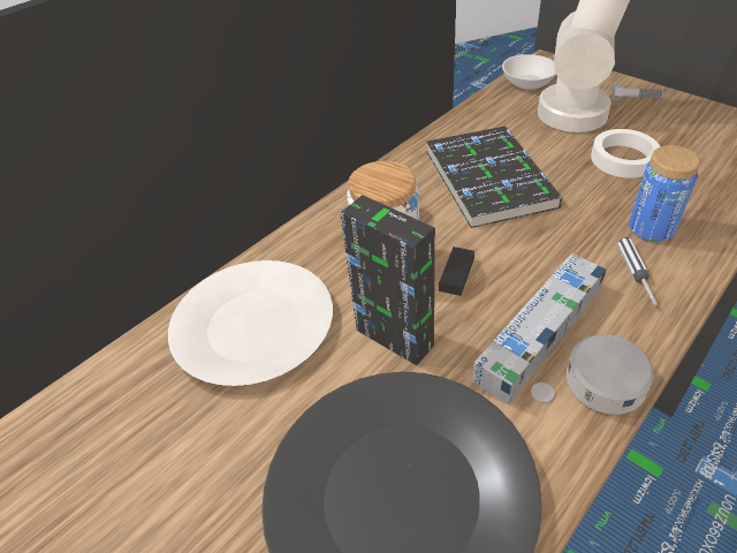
Of the book seen at (492,176) and point (265,524), the more distant from the viewpoint is the book seen at (492,176).
From where the picture was taken, the block seen at (456,271) is about 74.0 centimetres away.
The direct distance between point (275,271) and point (203,271) works out to 37.1 centimetres.
The jar seen at (663,192) lies at roughly 71.3 centimetres from the camera.
The camera sees the box seen at (537,328) at a depth of 63.9 centimetres.
Relative to the camera, point (349,530) sits at a depth of 53.6 centimetres.
Of point (357,233) and point (275,271), the one nearer the lens is point (357,233).
